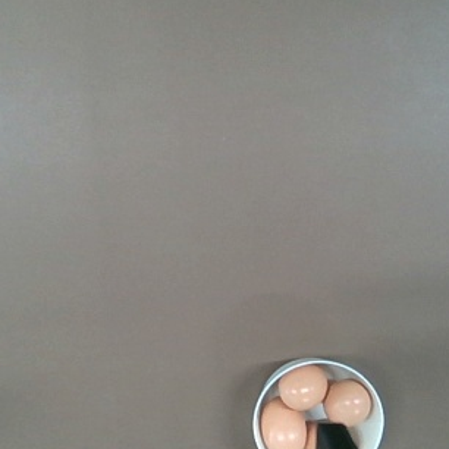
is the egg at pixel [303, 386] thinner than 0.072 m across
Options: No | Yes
Yes
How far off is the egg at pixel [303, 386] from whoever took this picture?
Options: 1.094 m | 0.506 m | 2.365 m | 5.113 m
0.506 m
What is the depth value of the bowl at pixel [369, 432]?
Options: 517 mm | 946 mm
517 mm
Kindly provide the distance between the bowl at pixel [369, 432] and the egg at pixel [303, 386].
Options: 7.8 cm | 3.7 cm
7.8 cm
